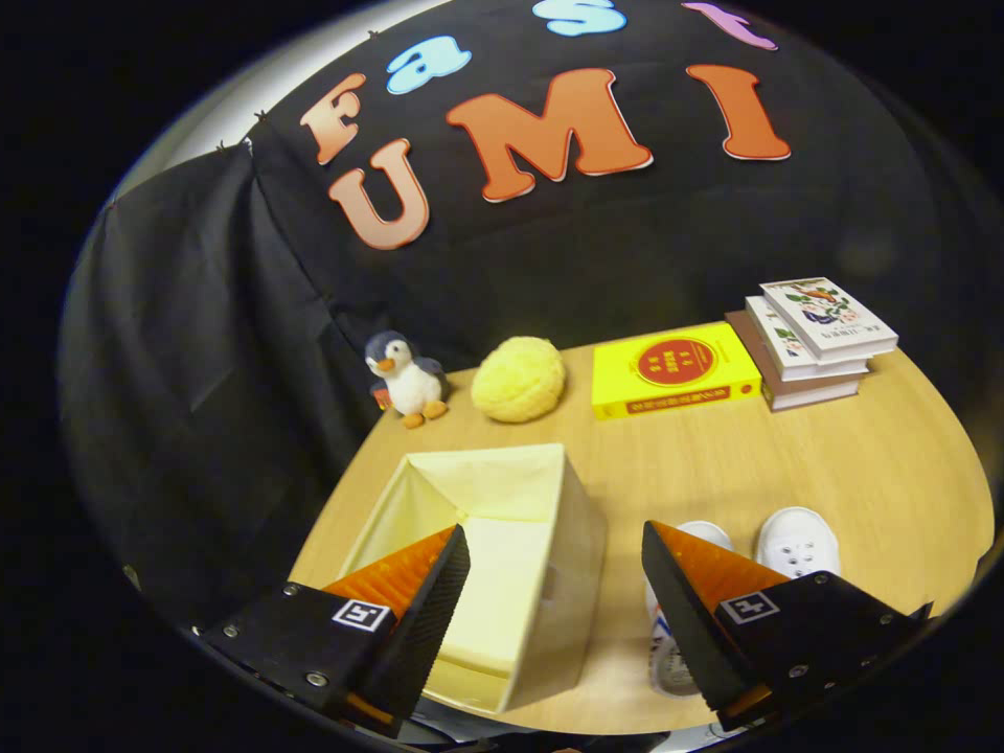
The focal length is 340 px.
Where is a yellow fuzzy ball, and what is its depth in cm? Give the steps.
Pixel: (519, 379)
Opposite edges: (476, 371), (565, 389)
Span in pixels = √((565 - 476)² + (389 - 371)²) = 91 px
True span ≈ 15.4 cm
Distance from the camera = focal length · true span / span in pixels = 340 · 15.4 / 91 = 57.5 cm
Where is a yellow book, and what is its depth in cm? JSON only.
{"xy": [674, 369], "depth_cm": 53.2}
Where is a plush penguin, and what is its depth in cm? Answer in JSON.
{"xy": [406, 379], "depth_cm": 67.1}
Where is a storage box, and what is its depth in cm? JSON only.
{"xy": [498, 570], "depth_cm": 35.3}
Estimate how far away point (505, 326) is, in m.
0.895
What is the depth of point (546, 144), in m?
0.533
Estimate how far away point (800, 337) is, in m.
0.433
